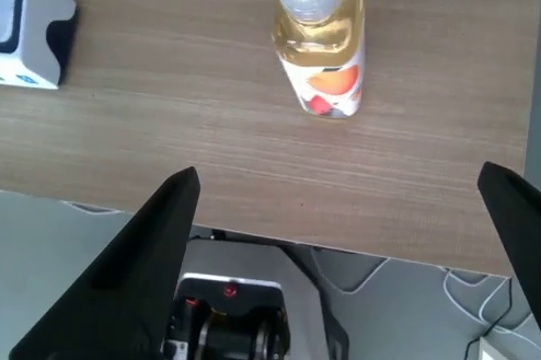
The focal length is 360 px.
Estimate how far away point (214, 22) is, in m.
0.41
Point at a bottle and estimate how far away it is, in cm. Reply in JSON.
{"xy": [320, 25], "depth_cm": 22.1}
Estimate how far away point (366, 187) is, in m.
0.36
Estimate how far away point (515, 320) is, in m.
1.01
